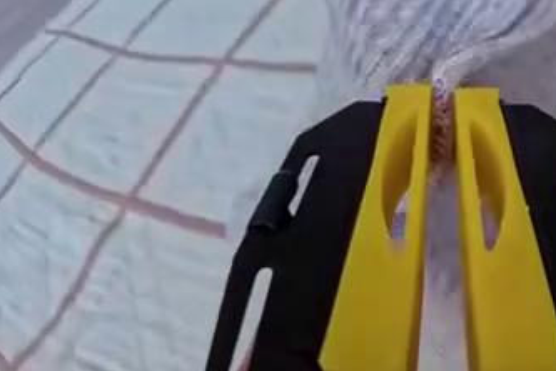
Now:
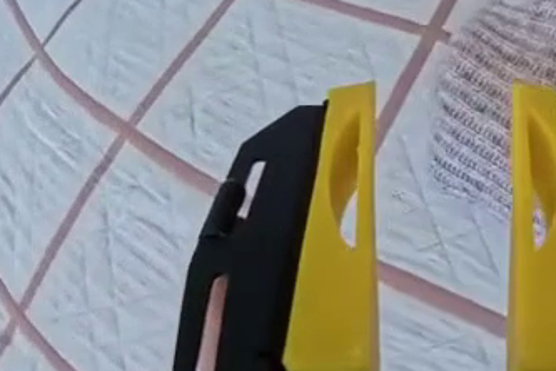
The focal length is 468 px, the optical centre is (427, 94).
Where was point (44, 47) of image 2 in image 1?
[124, 48]
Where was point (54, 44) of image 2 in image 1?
[134, 44]
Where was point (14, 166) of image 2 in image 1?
[111, 116]
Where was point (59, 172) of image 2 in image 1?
[162, 104]
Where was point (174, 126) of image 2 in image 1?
[264, 51]
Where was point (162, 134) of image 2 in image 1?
[256, 58]
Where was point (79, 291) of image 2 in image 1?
[196, 163]
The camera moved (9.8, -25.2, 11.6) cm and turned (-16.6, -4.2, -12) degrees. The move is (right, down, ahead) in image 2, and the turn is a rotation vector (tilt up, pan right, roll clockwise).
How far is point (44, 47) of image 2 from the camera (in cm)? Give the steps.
Same point in image 1: (124, 48)
Lens distortion: too large to triangulate
Estimated depth ≈ 42.7 cm
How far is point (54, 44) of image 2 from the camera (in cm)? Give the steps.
Same point in image 1: (134, 44)
Lens distortion: too large to triangulate
Estimated depth ≈ 42.8 cm
